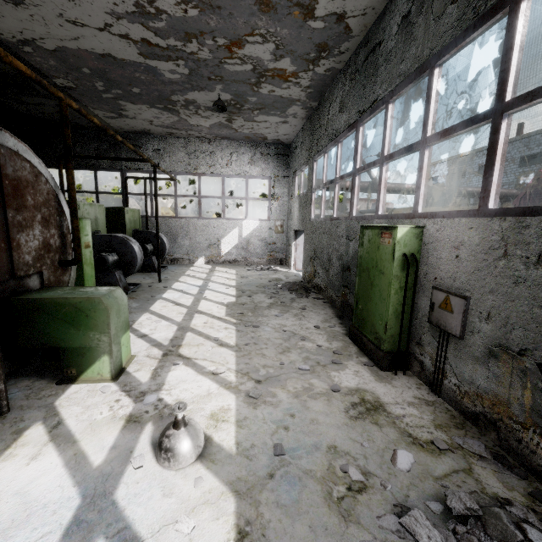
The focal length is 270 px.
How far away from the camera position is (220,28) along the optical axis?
6320mm

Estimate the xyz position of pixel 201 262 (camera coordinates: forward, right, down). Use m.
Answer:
(15.84, -4.08, -0.47)

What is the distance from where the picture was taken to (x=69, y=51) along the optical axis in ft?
24.1

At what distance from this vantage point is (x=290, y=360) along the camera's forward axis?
4.96 meters

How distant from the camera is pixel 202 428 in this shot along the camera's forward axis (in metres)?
3.28

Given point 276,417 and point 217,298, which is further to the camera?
point 217,298

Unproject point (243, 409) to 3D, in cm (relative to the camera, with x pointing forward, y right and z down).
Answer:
(362, -37, 185)

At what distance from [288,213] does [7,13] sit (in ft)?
39.6

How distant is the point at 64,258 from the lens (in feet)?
17.5

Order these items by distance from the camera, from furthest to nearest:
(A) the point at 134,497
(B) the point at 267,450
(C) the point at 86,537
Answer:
(B) the point at 267,450 → (A) the point at 134,497 → (C) the point at 86,537

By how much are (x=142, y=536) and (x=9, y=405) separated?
9.35 feet

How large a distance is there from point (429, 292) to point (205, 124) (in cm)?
1236

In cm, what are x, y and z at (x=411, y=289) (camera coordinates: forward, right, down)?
(450, 233, 30)

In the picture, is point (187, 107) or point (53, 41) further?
point (187, 107)

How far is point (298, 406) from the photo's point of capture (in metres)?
3.71

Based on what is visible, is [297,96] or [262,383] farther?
[297,96]

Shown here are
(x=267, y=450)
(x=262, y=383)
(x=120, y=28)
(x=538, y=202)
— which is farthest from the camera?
(x=538, y=202)

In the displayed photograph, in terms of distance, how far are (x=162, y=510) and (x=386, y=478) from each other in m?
2.11

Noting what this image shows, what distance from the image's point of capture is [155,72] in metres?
8.28

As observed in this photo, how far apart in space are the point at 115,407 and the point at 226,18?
7.86 m

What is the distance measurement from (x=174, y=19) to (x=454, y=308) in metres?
8.07

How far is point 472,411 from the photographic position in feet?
11.3

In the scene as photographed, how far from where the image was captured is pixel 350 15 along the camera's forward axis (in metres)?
5.83
